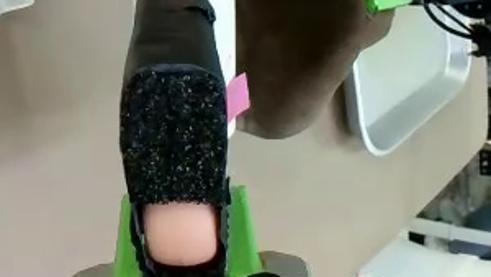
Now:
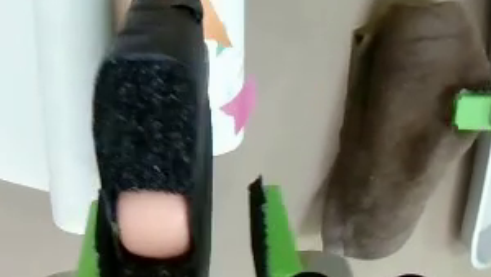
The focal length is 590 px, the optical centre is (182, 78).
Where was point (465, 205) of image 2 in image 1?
[347, 98]
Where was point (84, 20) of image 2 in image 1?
out of view
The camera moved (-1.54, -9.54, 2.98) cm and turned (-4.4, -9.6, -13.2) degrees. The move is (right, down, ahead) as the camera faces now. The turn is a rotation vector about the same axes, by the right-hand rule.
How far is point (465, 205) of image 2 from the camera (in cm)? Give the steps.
In image 1: (347, 98)
Lens distortion: too large to triangulate
Depth: about 50.8 cm
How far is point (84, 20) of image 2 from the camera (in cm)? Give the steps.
In image 1: out of view, so can't triangulate
Depth: about 17.1 cm
